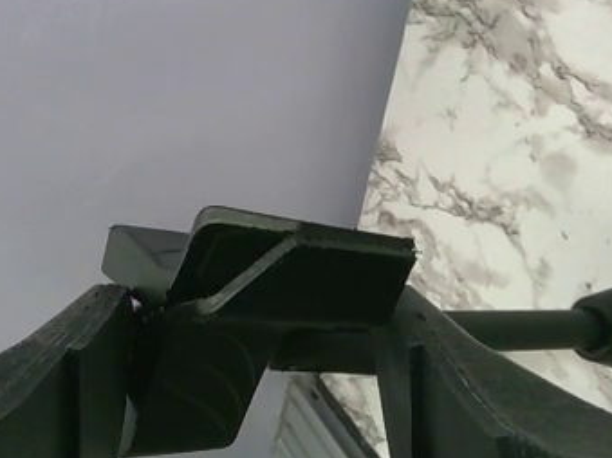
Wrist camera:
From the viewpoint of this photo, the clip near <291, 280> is 11.6 cm away.
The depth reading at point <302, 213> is 65.5 cm.
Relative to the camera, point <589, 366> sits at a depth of 39.5 cm.
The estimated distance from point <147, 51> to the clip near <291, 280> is 46.9 cm.
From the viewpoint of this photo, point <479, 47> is 48.8 cm away.
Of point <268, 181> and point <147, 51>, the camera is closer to point <147, 51>.
